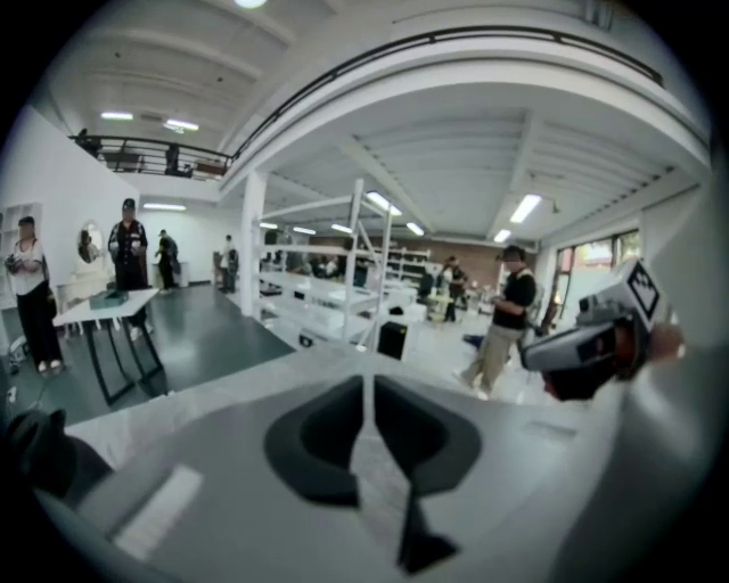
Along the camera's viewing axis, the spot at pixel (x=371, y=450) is 26 centimetres out.
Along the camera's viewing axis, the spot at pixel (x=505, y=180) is 183 centimetres out.
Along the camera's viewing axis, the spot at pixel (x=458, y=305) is 566 centimetres out.
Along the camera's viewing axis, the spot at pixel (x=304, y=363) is 51 centimetres out.
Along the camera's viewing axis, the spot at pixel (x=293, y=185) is 297 centimetres out.
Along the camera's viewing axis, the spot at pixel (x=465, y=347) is 284 centimetres out.
